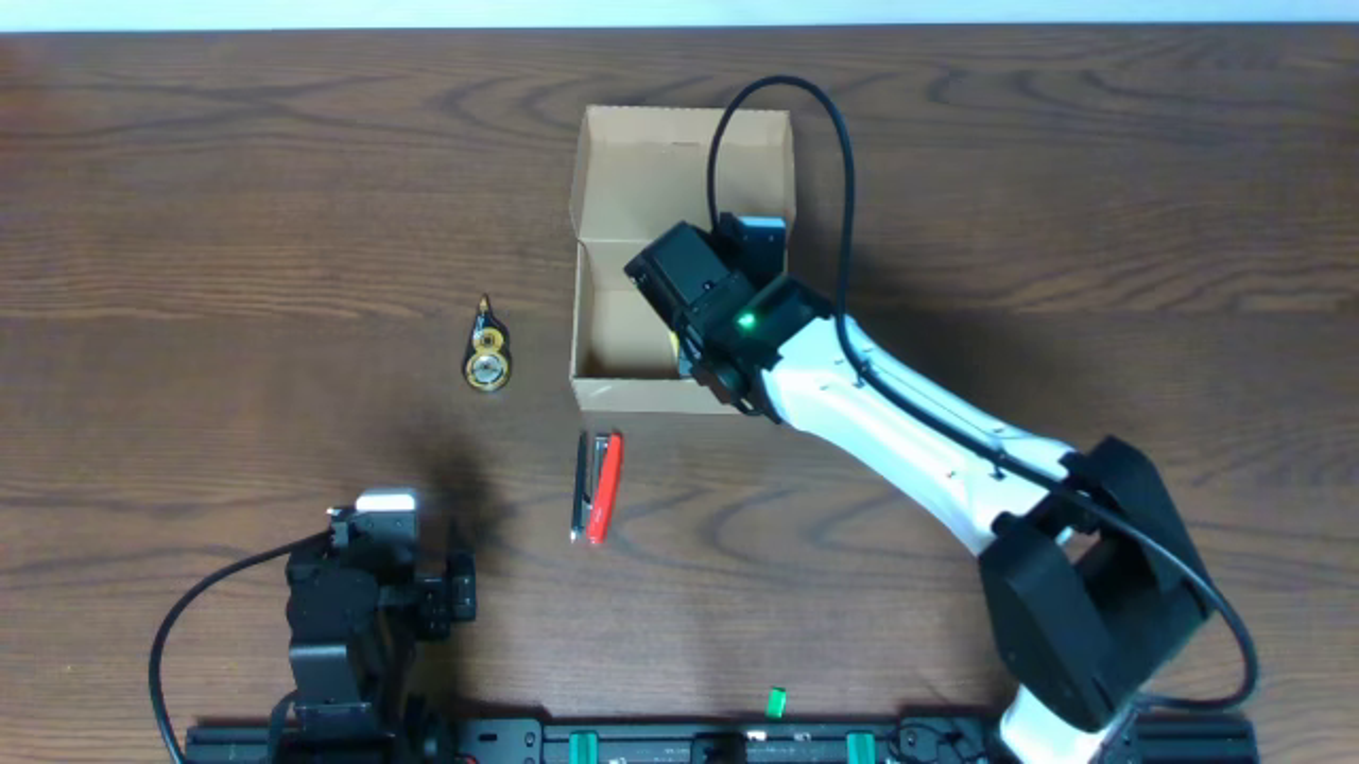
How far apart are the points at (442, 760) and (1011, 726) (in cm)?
40.9
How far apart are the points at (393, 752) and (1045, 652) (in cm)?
40.2
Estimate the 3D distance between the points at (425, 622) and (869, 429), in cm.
40.9
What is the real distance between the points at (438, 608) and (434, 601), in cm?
0.7
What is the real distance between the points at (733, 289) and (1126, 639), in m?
0.32
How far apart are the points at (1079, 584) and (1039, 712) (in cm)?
18.8
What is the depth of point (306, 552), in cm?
73.3
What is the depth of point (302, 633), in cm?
59.1
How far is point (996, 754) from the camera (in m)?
0.71
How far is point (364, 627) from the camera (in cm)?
60.6
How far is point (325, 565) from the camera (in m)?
0.72
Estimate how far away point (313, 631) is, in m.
0.59
